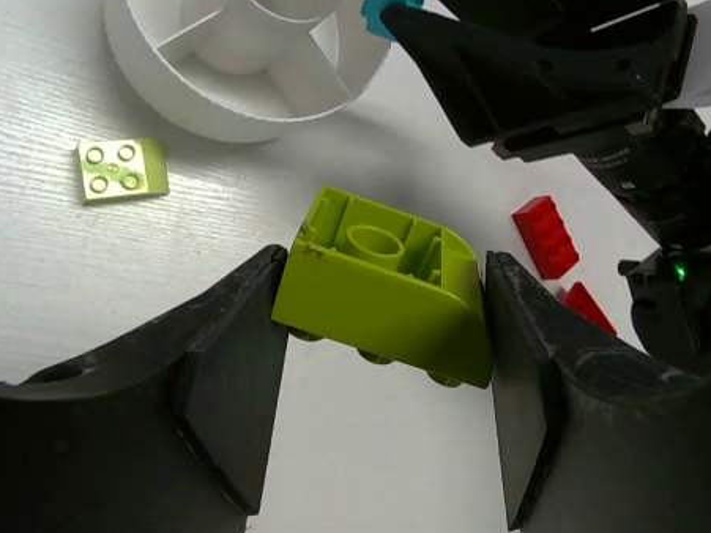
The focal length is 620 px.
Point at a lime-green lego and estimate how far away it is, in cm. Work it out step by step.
Location: (379, 281)
Endpoints: (290, 252), (482, 318)
Size in the image = sqrt((482 - 290)^2 + (318 - 252)^2) = 203 px
True size: about 3.9 cm
Depth = focal length * true size / size in the image = 620 * 3.9 / 203 = 11.9 cm
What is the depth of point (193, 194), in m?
0.379
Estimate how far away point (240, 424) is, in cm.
11.1
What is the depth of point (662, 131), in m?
0.290
